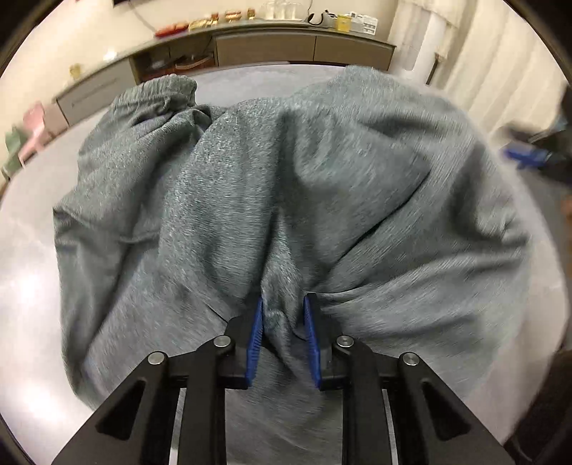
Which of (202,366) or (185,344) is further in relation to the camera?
(185,344)

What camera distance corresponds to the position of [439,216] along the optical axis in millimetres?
96

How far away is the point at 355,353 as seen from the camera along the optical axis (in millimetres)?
66

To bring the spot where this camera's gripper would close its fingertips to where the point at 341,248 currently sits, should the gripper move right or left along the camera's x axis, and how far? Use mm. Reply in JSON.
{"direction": "right", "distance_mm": 28}

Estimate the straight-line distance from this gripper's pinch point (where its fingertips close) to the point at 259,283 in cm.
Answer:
3.2

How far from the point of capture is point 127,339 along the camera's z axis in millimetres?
107

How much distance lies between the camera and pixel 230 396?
0.316 ft

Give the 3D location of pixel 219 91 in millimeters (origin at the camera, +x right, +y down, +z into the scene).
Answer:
(-103, -244, 279)

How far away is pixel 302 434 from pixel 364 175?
0.458 ft

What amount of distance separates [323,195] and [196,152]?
0.07 meters

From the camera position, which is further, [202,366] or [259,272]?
[259,272]

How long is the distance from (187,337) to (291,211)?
0.09 meters

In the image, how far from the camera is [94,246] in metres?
0.11

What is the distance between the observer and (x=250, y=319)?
8.8 centimetres

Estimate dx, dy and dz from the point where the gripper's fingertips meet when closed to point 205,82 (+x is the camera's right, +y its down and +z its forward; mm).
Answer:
(-143, -328, 171)

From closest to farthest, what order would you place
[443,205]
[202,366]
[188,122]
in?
[202,366] < [443,205] < [188,122]

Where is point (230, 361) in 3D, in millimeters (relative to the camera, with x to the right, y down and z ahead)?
(-19, 40, 67)

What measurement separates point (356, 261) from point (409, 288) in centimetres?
3.3

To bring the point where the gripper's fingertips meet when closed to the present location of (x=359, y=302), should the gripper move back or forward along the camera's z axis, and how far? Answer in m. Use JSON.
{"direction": "back", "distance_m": 0.025}

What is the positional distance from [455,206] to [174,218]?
15.0 centimetres

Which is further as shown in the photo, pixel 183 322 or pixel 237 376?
pixel 183 322

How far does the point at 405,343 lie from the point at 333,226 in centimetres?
7.7

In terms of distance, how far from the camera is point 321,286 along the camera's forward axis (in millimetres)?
113

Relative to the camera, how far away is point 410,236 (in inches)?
3.92

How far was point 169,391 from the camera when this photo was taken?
0.183ft

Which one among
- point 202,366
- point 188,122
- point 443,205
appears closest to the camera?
point 202,366

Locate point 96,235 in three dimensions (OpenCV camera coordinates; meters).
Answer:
(-0.127, -0.006, 0.110)
